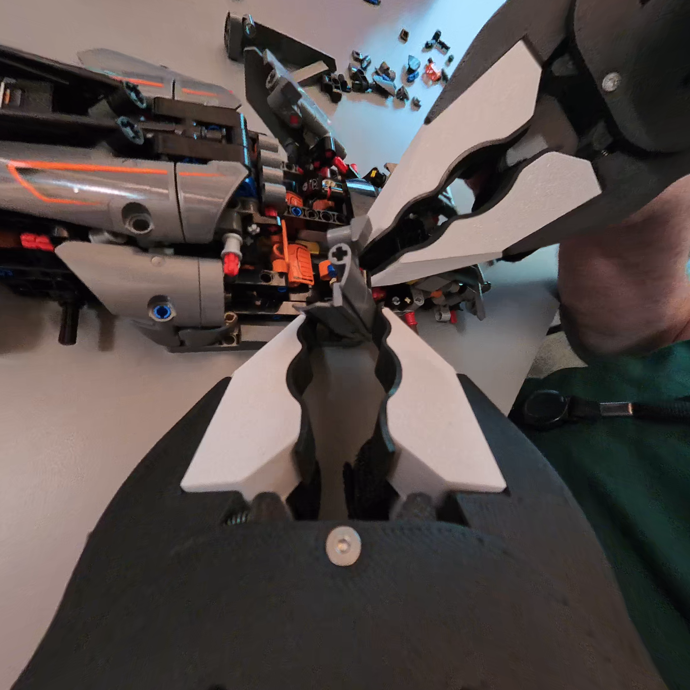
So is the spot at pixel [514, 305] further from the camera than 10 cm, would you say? yes
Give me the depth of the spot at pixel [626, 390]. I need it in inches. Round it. around 8 in
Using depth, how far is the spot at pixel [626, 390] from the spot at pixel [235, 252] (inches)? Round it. around 10 in
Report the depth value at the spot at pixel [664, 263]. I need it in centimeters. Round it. around 20 cm
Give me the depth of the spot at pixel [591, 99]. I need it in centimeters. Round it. around 11 cm
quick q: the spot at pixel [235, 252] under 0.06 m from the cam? no
